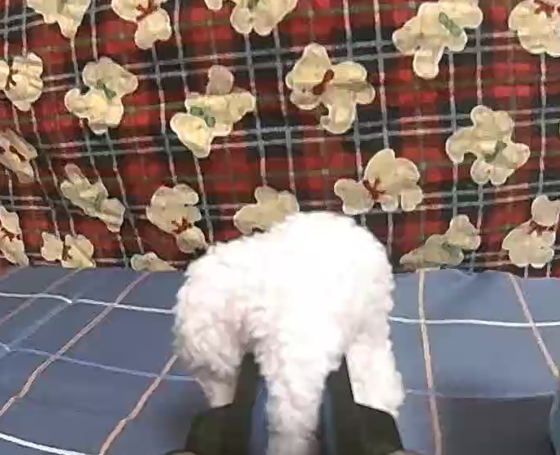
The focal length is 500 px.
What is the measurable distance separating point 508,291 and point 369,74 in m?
0.222

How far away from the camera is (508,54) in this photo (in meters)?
0.368

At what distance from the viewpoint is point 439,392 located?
280 mm

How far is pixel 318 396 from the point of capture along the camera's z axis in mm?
103

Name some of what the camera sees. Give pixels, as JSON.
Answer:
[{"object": "fluffy white soft ring", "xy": [288, 309]}]

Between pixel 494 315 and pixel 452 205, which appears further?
pixel 452 205

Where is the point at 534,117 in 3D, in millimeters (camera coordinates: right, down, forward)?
(220, -97, 385)

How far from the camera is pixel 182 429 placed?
0.841 feet

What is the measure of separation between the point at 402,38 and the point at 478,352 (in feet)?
0.820

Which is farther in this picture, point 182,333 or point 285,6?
point 285,6

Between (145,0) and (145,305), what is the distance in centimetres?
26.9

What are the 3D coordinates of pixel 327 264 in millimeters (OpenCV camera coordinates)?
(12, 9, 122)

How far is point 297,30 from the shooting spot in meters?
0.384

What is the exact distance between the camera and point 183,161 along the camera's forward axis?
17.22 inches

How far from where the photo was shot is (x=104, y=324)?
1.265ft

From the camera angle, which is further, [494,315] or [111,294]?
[111,294]

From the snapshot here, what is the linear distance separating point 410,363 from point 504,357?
0.068 metres

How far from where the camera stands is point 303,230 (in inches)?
5.23
